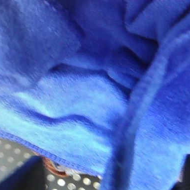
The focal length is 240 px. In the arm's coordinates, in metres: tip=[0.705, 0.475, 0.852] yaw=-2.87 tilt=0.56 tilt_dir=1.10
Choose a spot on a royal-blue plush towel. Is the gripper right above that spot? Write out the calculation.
Royal-blue plush towel: at (104, 99)
Going straight down, the gripper lands at: (134, 128)
Offset right in the picture ~ -0.028 m
Offset up in the picture ~ -0.004 m
Picture right, in the arm's axes = (cos(yaw), sin(yaw)) = (cos(-2.87), sin(-2.87)) = (-0.963, -0.268)
Picture up, in the arm's axes = (-sin(yaw), cos(yaw)) = (0.268, -0.963)
Move = offset right * picture right + offset up * picture up = -0.028 * (-0.963, -0.268) + (-0.004) * (0.268, -0.963) = (0.026, 0.011) m
Target = tip + move = (0.705, 0.475) + (0.026, 0.011) = (0.731, 0.486) m
Length of the move = sqrt(0.026**2 + 0.011**2) = 0.028 m
Lined up (within 0.02 m)? 0.028 >= 0.02, so no
